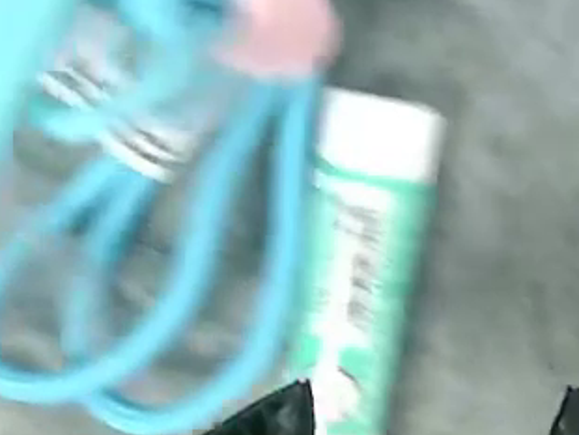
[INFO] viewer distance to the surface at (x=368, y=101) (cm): 15
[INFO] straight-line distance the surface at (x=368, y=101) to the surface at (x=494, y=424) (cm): 7
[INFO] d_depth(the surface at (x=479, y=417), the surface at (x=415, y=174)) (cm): 2
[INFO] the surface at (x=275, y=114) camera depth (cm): 16
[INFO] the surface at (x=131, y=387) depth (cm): 17
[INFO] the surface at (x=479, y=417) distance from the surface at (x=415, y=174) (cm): 6
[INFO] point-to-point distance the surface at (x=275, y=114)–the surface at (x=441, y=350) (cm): 6
